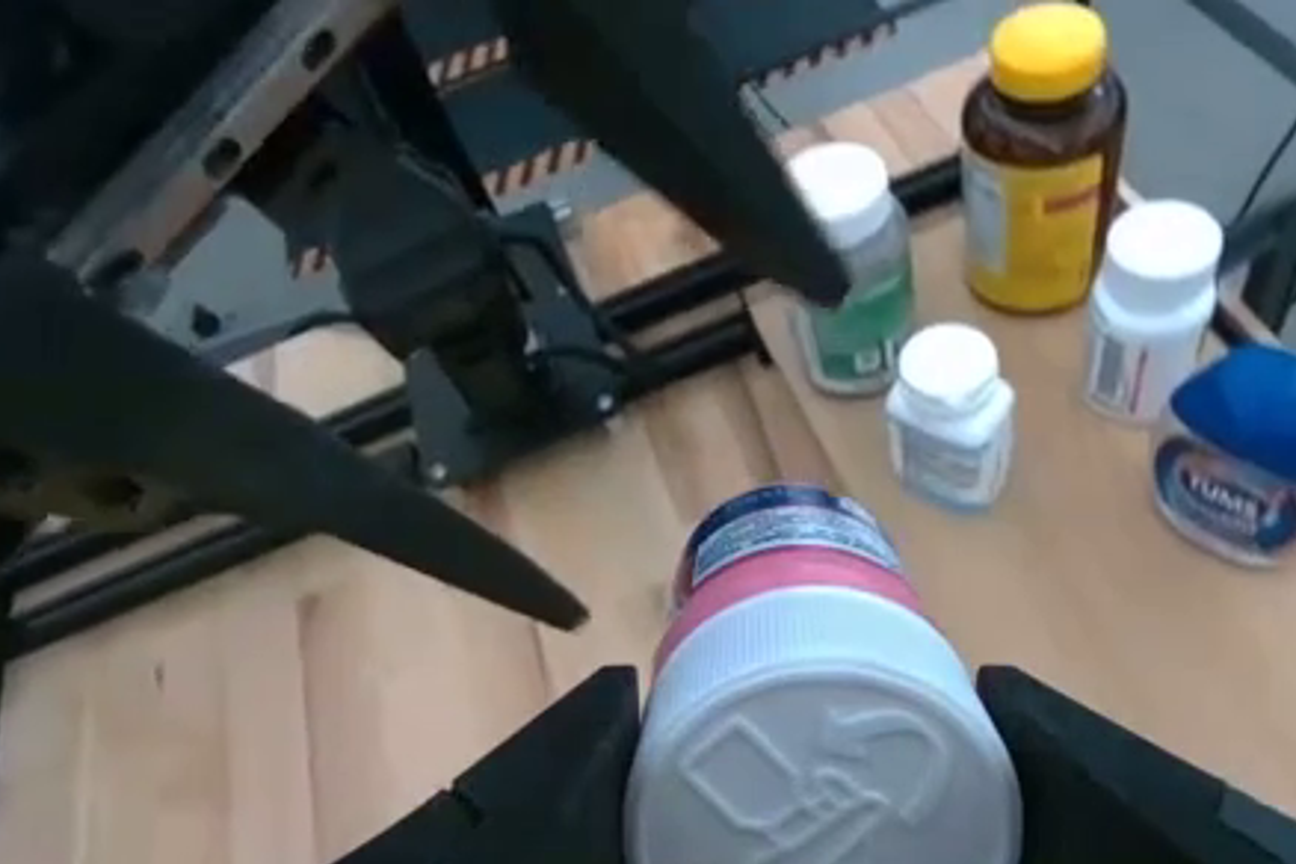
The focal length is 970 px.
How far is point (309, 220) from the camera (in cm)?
44.5
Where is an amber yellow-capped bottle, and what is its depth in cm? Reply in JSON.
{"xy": [1045, 108], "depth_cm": 41.6}
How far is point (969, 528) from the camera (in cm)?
45.0
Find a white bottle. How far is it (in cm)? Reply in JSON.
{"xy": [1152, 297], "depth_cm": 39.4}
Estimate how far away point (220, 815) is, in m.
0.512
